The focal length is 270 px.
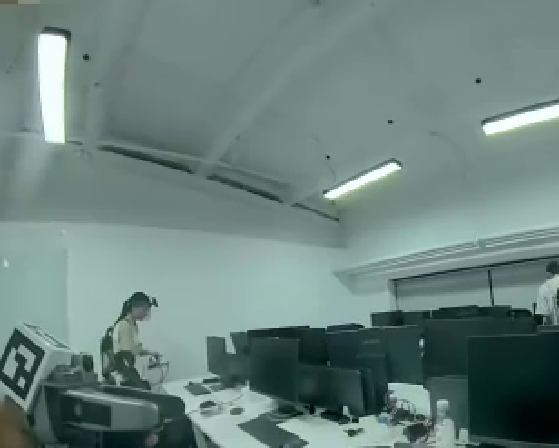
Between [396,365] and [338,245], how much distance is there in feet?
13.83

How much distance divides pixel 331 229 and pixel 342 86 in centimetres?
307.9

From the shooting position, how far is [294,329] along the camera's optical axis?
2035 millimetres

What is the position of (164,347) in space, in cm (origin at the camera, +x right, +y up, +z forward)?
(-144.6, -134.0, 320.6)

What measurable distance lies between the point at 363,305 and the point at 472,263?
7.327 ft

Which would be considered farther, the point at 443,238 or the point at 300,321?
the point at 300,321

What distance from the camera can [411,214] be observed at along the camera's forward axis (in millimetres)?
4209

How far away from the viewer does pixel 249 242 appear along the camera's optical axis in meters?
4.37

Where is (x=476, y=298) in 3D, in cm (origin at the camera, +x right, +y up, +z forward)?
(278.7, -96.7, 316.6)

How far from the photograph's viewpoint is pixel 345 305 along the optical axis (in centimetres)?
493.0

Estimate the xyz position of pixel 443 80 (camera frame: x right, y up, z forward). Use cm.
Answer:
(143.3, 152.0, 238.0)

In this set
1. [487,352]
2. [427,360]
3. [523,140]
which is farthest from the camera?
[523,140]

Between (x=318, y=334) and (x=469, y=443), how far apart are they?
1.10m

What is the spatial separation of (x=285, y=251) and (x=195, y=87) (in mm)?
2677

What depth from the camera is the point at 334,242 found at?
5366 mm

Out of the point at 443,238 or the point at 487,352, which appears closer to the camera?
the point at 487,352

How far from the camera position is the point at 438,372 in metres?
1.03

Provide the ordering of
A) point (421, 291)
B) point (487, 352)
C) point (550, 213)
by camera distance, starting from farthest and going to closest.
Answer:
point (421, 291) > point (550, 213) > point (487, 352)

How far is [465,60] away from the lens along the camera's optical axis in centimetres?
209.2

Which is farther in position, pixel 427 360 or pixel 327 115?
pixel 327 115

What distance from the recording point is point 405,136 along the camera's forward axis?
3.25m

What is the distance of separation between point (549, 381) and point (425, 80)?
286.2 cm

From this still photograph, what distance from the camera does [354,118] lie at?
3200mm
